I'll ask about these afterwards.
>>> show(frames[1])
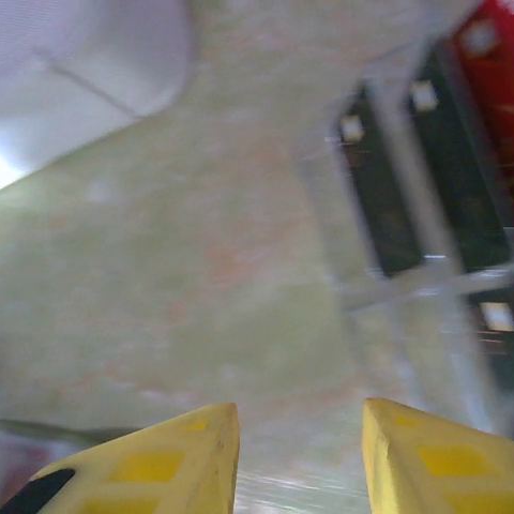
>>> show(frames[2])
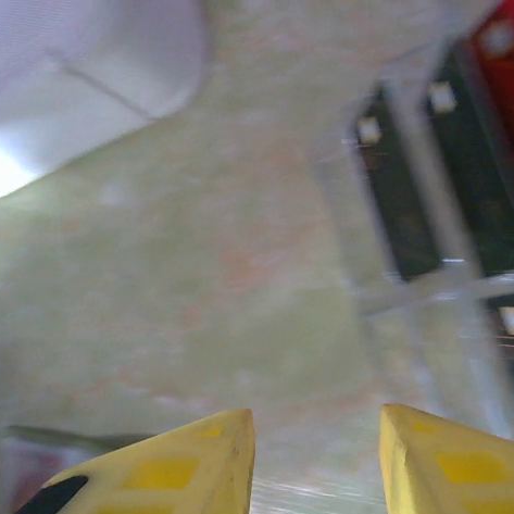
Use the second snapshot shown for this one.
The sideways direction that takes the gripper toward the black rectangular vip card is right.
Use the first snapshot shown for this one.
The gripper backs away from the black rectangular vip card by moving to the left.
